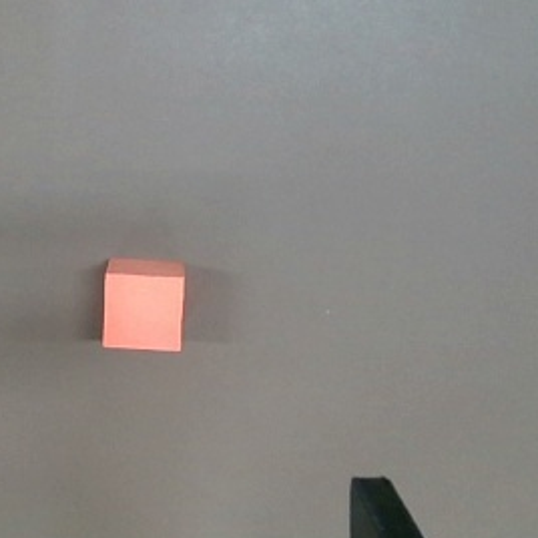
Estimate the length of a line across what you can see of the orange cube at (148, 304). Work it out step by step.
Real size ≈ 6.6 cm
Edge pixels: (101, 302), (185, 307)
Apparent size = √((185 - 101)² + (307 - 302)²) = 84 px
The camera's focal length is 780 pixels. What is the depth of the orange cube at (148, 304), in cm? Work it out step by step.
Depth = focal length · real size / apparent size = 780 · 6.6 / 84 = 61.3 cm
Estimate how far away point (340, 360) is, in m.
0.675
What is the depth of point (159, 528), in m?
0.697
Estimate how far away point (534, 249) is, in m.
0.661
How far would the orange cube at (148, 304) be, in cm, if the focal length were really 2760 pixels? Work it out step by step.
Depth = focal length · real size / apparent size = 2760 · 6.6 / 84 = 216.9 cm
